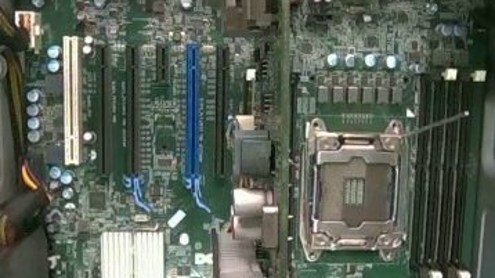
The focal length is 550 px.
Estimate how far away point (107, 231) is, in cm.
38.6
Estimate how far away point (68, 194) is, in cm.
38.0
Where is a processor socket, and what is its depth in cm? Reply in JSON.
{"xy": [353, 204], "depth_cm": 38.8}
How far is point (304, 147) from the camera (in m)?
0.38
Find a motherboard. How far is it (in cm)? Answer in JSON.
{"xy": [152, 109], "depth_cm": 37.8}
